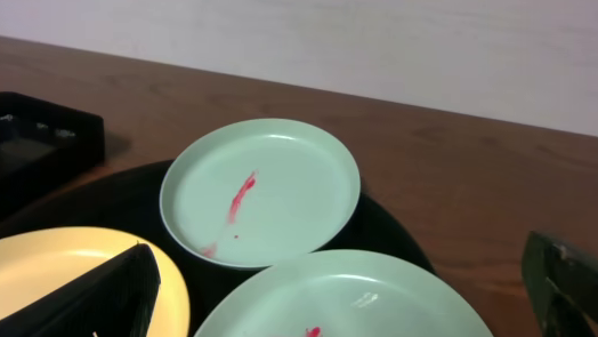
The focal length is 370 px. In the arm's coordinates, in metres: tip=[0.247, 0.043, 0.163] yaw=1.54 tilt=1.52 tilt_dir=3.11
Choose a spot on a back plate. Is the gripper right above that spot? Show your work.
Back plate: at (261, 194)
Spot straight below the gripper: below the image
Offset right in the image ≈ -0.056 m
Offset up in the image ≈ 0.214 m
Image right, in the arm's axes = (cos(yaw), sin(yaw)) = (cos(1.54), sin(1.54)) = (0.031, 1.000)
Image up, in the arm's axes = (-sin(yaw), cos(yaw)) = (-1.000, 0.031)
Move = offset right * image right + offset up * image up = -0.056 * (0.031, 1.000) + 0.214 * (-1.000, 0.031) = (-0.216, -0.049) m
Target = tip + move = (0.247, 0.043) + (-0.216, -0.049) = (0.031, -0.006) m
Length of the move = sqrt((-0.216)^2 + (-0.049)^2) = 0.221 m
Lined up (within 0.02 m)? 0.221 >= 0.02, so no
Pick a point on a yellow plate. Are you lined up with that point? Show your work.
Yellow plate: at (35, 283)
Spot straight below the gripper: below the image
Offset right in the image ≈ -0.202 m
Offset up in the image ≈ 0.114 m
Image right, in the arm's axes = (cos(yaw), sin(yaw)) = (cos(1.54), sin(1.54)) = (0.031, 1.000)
Image up, in the arm's axes = (-sin(yaw), cos(yaw)) = (-1.000, 0.031)
Move = offset right * image right + offset up * image up = -0.202 * (0.031, 1.000) + 0.114 * (-1.000, 0.031) = (-0.120, -0.198) m
Target = tip + move = (0.247, 0.043) + (-0.120, -0.198) = (0.127, -0.155) m
Length of the move = sqrt((-0.120)^2 + (-0.198)^2) = 0.232 m
Lined up (within 0.02 m)? 0.232 >= 0.02, so no
